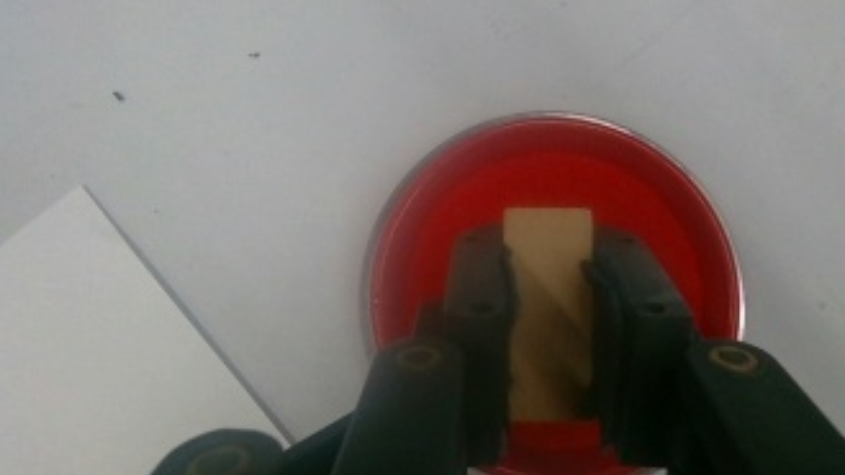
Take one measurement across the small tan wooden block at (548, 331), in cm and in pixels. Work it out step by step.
Actual size ≈ 3.5 cm
Opposite edges: (548, 209), (548, 419)
Apparent size = 419 - 209 = 210 px
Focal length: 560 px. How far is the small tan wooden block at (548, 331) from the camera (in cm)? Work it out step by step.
Distance from the camera = focal length × actual size / apparent size = 560 × 3.5 / 210 = 9.3 cm
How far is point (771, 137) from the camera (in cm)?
13.7
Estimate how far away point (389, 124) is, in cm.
13.3
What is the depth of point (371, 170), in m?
0.131
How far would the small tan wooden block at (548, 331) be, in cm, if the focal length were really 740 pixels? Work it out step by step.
Distance from the camera = focal length × actual size / apparent size = 740 × 3.5 / 210 = 12.3 cm
